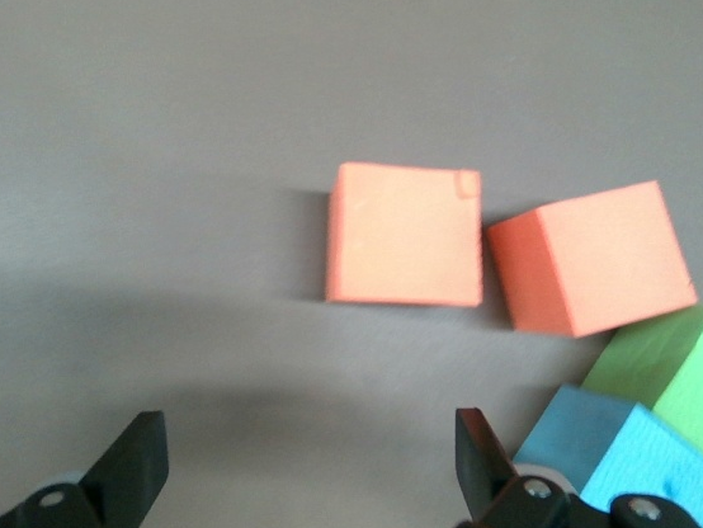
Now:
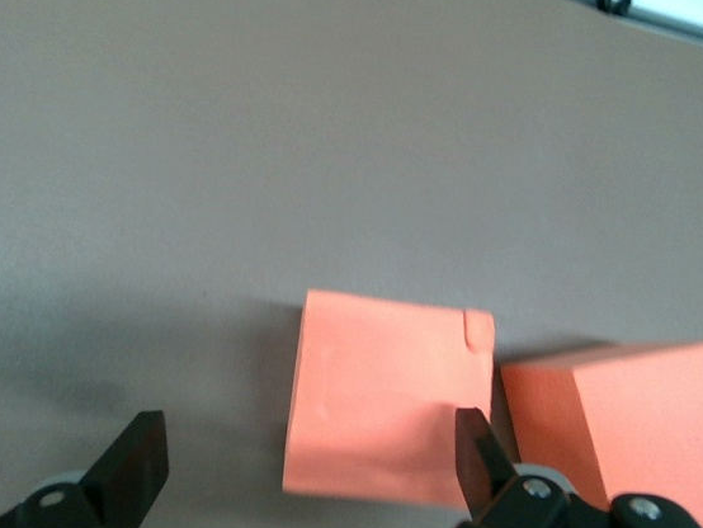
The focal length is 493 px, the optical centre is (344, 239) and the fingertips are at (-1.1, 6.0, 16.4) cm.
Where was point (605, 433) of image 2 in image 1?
[566, 253]
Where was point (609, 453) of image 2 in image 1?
[569, 267]
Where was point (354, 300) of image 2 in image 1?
[376, 167]
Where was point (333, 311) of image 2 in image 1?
[360, 176]
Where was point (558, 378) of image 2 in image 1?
[530, 220]
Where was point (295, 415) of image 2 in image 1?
[339, 249]
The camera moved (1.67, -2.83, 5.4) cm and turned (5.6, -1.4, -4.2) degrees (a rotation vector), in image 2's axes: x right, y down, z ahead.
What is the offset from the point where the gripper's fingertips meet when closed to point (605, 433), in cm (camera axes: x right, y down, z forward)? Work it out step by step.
In image 1: (566, 253)
Lens distortion: small
Corrected for the turn = (566, 253) rotated by (-5.6, 1.4, 4.2) degrees = (579, 319)
Parallax in y = 319 - 433 = -114 px
Pixels from centre = 319 - 239 = 80 px
Depth = (focal length * move down - pixels from centre * move ahead) / parallax = (493 * (-2.83) - 80 * 5.4) / (-114) = (-1395.19 - 432) / (-114) = -1827.19 / (-114) = 16.0 cm
Right of the camera ~ 8.6 cm
Down from the camera ~ 6.4 cm
From the fingertips = (right, down, depth) - fingertips = (8.6, 6.4, 16.0) - (-1.1, 6.0, 16.4) = (9.7, 0.4, -0.4) cm
Between the fingers? no
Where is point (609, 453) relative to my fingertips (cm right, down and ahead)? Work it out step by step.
In image 1: (569, 267)
Lens distortion: small
Corrected for the turn = (569, 267) rotated by (-5.6, 1.4, 4.2) degrees = (582, 334)
Parallax in y = 334 - 453 = -119 px
Pixels from centre = 334 - 239 = 95 px
Depth = (focal length * move down - pixels from centre * move ahead) / parallax = (493 * (-2.83) - 95 * 5.4) / (-119) = (-1395.19 - 513) / (-119) = -1908.19 / (-119) = 16.0 cm
Right of the camera ~ 8.7 cm
Down from the camera ~ 7.1 cm
From the fingertips = (right, down, depth) - fingertips = (8.7, 7.1, 16.0) - (-1.1, 6.0, 16.4) = (9.8, 1.1, -0.4) cm
Between the fingers? no
